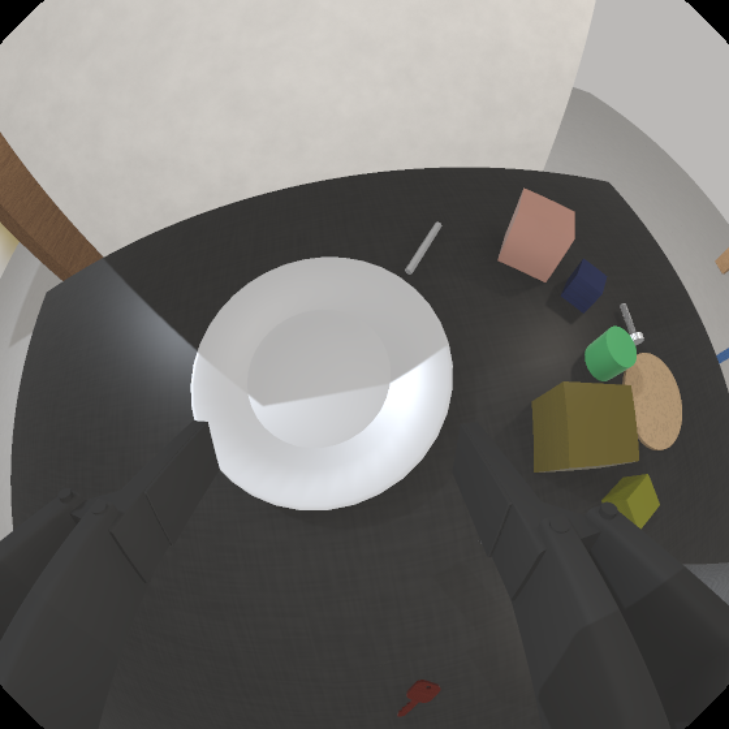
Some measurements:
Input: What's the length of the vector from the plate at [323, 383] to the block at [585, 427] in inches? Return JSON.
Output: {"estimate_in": 7.0}
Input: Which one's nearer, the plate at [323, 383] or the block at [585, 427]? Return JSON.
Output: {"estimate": "block"}
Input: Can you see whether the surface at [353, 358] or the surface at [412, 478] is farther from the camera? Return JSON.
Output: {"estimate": "surface at [353, 358]"}
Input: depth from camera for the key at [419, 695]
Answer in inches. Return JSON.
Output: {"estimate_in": 4.7}
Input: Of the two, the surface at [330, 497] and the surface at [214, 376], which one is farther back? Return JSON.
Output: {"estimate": "surface at [214, 376]"}
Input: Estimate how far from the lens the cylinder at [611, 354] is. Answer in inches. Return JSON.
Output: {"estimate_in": 7.0}
